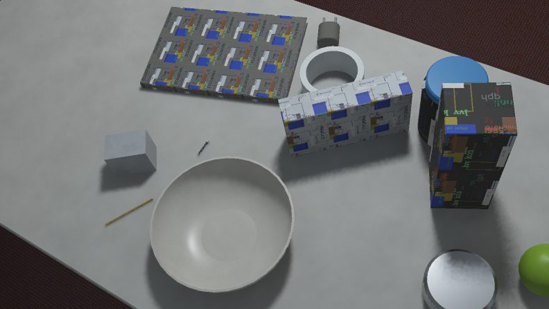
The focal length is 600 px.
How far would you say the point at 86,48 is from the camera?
1040 mm

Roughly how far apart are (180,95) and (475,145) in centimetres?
48.4

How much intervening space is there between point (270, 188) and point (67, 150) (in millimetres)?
343

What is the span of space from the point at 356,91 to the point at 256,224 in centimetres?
22.5

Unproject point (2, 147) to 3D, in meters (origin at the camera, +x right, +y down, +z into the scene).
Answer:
(-0.436, -0.011, 0.956)

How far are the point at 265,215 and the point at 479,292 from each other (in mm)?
289

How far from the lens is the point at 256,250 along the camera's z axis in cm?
80.2

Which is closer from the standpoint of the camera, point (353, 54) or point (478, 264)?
point (478, 264)

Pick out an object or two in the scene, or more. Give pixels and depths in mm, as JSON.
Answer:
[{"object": "book", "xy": [226, 54], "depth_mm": 970}, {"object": "can", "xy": [459, 286], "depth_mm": 711}, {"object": "bowl", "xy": [222, 224], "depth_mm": 829}, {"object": "plug", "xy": [328, 33], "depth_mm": 947}]

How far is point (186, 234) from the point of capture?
0.824 meters

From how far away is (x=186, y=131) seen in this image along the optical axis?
92.2 centimetres

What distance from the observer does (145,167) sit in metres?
0.882

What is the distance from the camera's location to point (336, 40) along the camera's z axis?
37.21 inches

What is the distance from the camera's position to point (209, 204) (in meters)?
0.845

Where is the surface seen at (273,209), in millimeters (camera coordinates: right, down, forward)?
(-1, 75, 817)

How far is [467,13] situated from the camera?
6.325 feet

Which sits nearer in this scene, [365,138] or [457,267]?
[457,267]
